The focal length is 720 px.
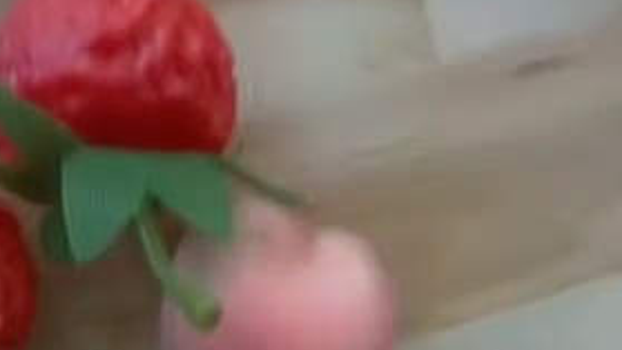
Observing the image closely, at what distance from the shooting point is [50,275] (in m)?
0.110

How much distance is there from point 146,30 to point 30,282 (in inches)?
1.46

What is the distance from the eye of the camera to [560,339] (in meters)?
0.134

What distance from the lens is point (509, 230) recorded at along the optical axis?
0.420 feet

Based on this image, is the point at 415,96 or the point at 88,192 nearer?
the point at 88,192

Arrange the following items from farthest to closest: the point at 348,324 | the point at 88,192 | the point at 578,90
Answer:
the point at 578,90, the point at 348,324, the point at 88,192

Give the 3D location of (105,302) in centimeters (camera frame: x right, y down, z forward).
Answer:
(-3.3, 2.0, 11.3)

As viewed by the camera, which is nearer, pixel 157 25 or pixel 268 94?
pixel 157 25

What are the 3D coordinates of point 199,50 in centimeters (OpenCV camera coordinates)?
(-1.3, -1.4, 8.6)

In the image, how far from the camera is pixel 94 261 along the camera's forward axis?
11.1 cm

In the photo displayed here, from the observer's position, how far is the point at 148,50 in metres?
0.082

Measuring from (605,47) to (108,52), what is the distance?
84 mm

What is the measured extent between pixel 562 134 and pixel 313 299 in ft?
0.180

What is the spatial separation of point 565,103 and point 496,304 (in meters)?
0.036

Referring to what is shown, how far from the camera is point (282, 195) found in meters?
0.110

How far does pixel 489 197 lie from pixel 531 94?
0.059 feet

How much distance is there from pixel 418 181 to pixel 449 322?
2.6cm

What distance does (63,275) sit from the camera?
0.110 m

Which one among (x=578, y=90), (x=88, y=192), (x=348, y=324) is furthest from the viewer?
(x=578, y=90)

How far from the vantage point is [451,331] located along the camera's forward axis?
12.9 cm

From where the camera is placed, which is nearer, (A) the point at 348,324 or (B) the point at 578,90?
(A) the point at 348,324

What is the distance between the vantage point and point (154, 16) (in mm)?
83

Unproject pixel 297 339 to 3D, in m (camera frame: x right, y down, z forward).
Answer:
(-0.002, 0.023, 0.099)
